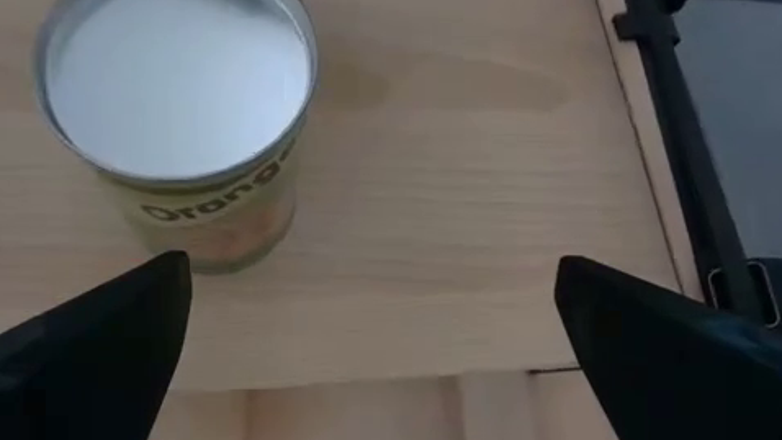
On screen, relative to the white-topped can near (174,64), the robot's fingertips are lower.
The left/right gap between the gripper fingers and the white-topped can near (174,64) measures 5.0 cm left.
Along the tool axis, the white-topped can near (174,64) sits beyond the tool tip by 3.5 cm.
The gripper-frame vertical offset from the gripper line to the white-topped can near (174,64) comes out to 4.0 cm up.
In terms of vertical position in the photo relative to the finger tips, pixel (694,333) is further down.
